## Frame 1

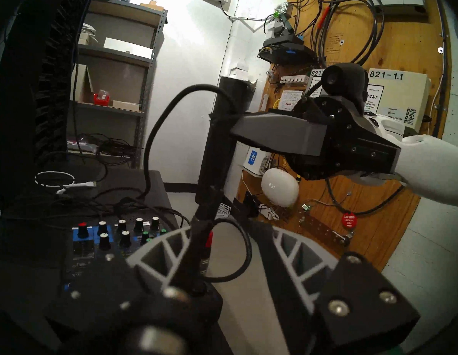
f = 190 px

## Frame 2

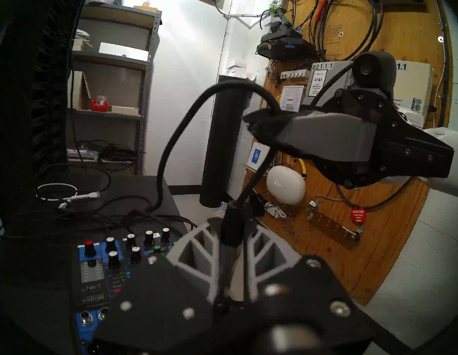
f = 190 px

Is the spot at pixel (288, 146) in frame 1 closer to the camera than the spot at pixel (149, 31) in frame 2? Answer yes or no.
Yes.
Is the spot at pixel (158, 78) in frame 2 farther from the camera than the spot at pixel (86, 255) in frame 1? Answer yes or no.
Yes.
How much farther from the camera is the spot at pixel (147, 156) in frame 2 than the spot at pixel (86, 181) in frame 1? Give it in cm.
125 cm.
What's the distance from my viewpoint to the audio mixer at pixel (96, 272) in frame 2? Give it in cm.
19 cm.
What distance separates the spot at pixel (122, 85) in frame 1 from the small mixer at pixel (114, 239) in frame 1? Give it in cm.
161 cm.
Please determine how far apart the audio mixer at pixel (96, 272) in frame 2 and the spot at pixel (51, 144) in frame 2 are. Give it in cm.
53 cm.
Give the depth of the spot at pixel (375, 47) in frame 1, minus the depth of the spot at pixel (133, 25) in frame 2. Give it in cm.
-58 cm.
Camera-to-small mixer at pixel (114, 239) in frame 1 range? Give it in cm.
24 cm.
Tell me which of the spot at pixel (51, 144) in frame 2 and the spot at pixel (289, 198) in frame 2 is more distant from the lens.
The spot at pixel (289, 198) in frame 2.
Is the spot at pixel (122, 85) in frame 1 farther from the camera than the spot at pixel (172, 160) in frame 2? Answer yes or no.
No.
